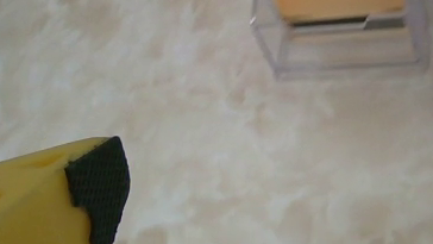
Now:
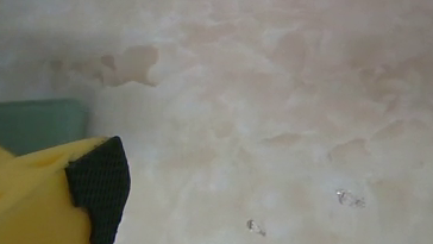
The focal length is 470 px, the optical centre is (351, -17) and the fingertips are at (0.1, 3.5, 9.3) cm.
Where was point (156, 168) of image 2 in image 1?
out of view
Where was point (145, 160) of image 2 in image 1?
out of view
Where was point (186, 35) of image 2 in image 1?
[194, 212]
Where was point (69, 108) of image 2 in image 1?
out of view
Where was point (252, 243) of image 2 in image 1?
out of view
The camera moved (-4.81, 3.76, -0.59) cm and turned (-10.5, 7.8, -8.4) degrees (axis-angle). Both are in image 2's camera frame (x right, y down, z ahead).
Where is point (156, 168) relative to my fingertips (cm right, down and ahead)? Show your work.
Match in image 1: out of view, so can't triangulate
Depth ≈ 26.5 cm
Right of the camera = (x − centre x) × depth ÷ focal length = (156 − 351) × 26.5 ÷ 470 = -11.0 cm
Down from the camera = (y − centre y) × depth ÷ focal length = (168 − (-17)) × 26.5 ÷ 470 = 10.4 cm
Offset = (right, down, depth) − fingertips = (-11.0, 10.4, 26.5) − (0.1, 3.5, 9.3) = (-11.1, 6.9, 17.2) cm
If I closed now, would that point be between the fingertips? no
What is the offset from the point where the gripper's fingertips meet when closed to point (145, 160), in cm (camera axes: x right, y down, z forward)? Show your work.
Match in image 1: out of view, so can't triangulate
Depth ≈ 26.7 cm
Right of the camera = (x − centre x) × depth ÷ focal length = (145 − 351) × 26.7 ÷ 470 = -11.7 cm
Down from the camera = (y − centre y) × depth ÷ focal length = (160 − (-17)) × 26.7 ÷ 470 = 10.1 cm
Offset = (right, down, depth) − fingertips = (-11.7, 10.1, 26.7) − (0.1, 3.5, 9.3) = (-11.8, 6.6, 17.4) cm
If I closed now, would that point be between the fingertips? no
